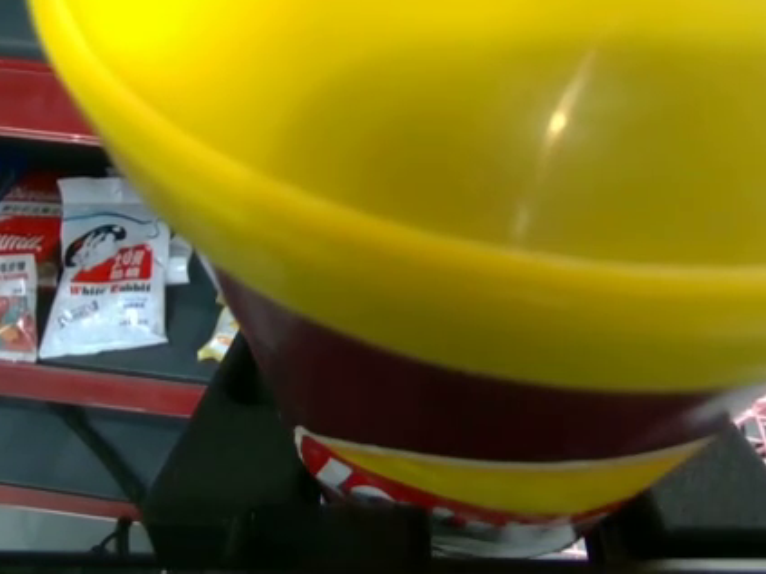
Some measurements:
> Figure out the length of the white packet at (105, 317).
About 0.209 meters
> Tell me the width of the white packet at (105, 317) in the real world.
About 0.114 meters
